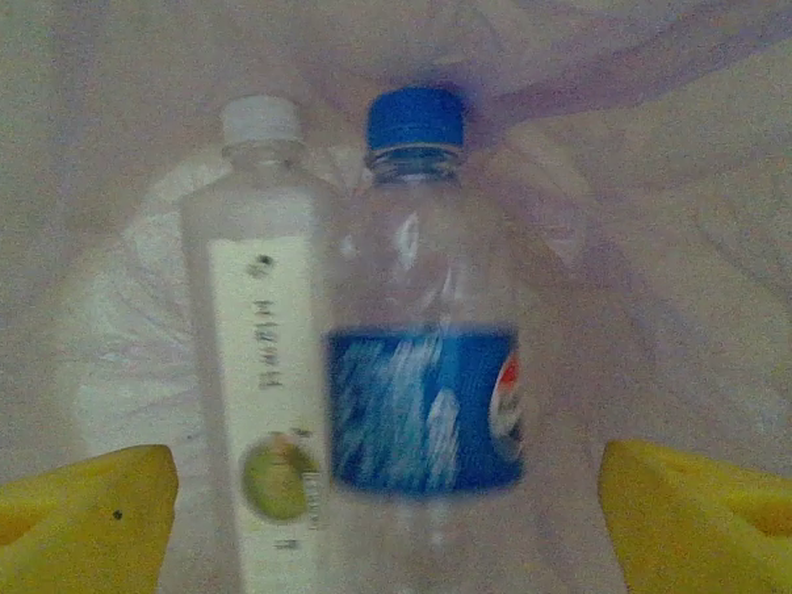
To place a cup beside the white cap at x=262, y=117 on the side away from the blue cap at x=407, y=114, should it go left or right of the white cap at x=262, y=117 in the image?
left
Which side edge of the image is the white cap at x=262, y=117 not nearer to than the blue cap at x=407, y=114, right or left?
right
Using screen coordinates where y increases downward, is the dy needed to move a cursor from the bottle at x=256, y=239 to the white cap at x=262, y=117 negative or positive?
negative
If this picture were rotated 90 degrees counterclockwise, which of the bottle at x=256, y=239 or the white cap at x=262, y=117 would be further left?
the white cap
